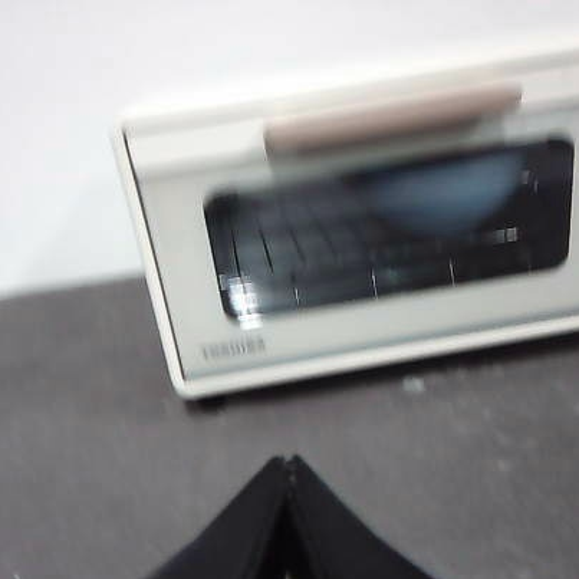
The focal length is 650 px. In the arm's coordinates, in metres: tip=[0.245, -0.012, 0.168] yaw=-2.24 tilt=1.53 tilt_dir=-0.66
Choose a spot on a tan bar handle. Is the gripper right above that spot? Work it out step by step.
Tan bar handle: at (334, 128)
Where the gripper would land: below the image
Offset right in the image ≈ 0.030 m
Offset up in the image ≈ 0.253 m
Image right, in the arm's axes = (cos(yaw), sin(yaw)) = (cos(-2.24), sin(-2.24)) = (-0.620, -0.784)
Image up, in the arm's axes = (-sin(yaw), cos(yaw)) = (0.784, -0.620)
Move = offset right * image right + offset up * image up = 0.030 * (-0.620, -0.784) + 0.253 * (0.784, -0.620) = (0.180, -0.180) m
Target = tip + move = (0.245, -0.012) + (0.180, -0.180) = (0.425, -0.192) m
Distance to move = sqrt(0.180^2 + (-0.180)^2) = 0.255 m
Lined up (within 0.02 m)? 0.255 >= 0.02, so no
